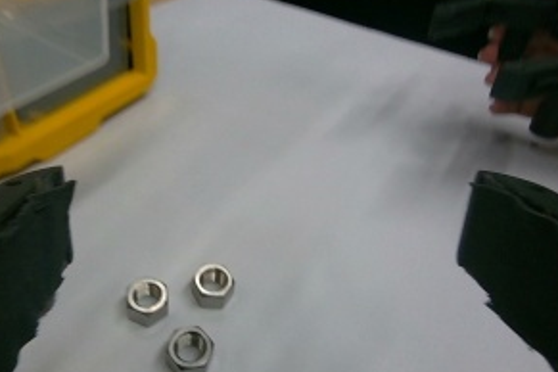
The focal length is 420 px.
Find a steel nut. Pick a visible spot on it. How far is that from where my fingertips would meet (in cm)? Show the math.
Where the fingertips would meet: at (263, 194), depth ≈ 11.2 cm
Steel nut: at (213, 280), depth ≈ 22.8 cm
Ahead = object depth - fingertip depth = 22.8 - 11.2 = 11.6 cm
Right of the fingertips ≈ -1.6 cm
Down from the fingertips ≈ 5.4 cm
Distance = sqrt(ahead^2 + right^2 + down^2) = sqrt(11.6^2 + (-1.6)^2 + 5.4^2) = 12.9 cm
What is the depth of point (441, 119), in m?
0.380
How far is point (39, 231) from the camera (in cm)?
8.0
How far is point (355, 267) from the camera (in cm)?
25.0
